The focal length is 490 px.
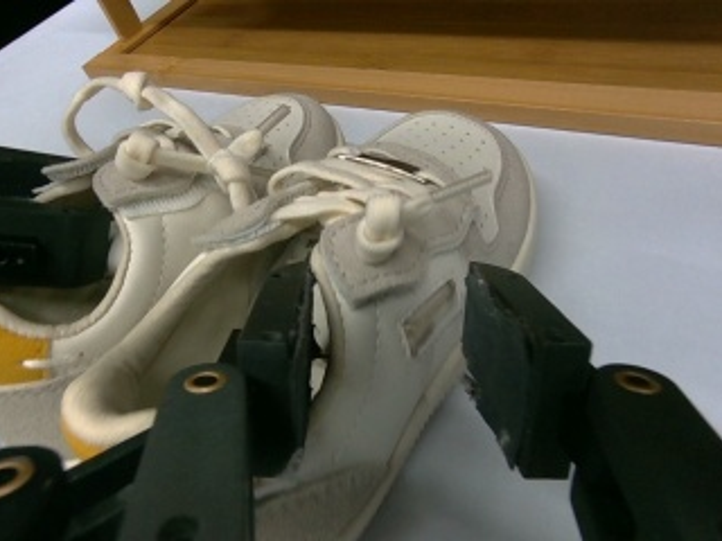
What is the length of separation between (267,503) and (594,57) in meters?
0.23

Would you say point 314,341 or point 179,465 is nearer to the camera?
point 179,465

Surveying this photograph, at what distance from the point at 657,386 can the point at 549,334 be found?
0.050 ft

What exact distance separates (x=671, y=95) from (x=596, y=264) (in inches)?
3.33

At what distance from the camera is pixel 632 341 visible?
14.5cm

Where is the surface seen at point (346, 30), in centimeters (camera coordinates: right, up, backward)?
(-0.9, 14.5, -29.4)

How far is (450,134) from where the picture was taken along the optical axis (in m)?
0.16

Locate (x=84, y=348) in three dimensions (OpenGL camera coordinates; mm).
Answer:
(-54, -15, -94)

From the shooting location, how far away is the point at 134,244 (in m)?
0.11

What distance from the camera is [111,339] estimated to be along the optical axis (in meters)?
0.10

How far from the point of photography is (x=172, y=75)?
0.30m

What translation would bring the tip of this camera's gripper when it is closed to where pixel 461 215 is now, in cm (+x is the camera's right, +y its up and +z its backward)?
(2.1, 2.1, -1.7)

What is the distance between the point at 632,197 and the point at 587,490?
0.14 metres

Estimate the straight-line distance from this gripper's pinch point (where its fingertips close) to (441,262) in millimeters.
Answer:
16

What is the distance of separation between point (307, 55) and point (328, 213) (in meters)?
0.22

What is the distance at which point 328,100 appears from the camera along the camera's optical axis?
0.25m

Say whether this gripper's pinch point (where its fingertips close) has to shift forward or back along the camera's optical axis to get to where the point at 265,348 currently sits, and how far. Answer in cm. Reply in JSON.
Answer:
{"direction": "back", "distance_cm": 4.2}

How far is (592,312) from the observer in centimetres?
15.3

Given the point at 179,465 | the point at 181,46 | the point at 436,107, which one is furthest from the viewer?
the point at 181,46

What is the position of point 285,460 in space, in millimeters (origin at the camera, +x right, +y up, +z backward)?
(-12, -29, -75)

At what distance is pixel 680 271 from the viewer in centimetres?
15.6

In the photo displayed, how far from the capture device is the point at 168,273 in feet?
0.35

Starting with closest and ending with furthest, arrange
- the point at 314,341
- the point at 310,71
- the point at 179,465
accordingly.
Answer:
the point at 179,465 → the point at 314,341 → the point at 310,71

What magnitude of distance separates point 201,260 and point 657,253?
143 millimetres

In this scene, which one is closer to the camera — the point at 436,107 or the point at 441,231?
the point at 441,231

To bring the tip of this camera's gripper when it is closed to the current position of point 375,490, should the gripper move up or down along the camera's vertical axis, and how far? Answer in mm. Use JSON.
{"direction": "down", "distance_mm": 38}

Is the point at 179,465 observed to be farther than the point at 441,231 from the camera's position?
No
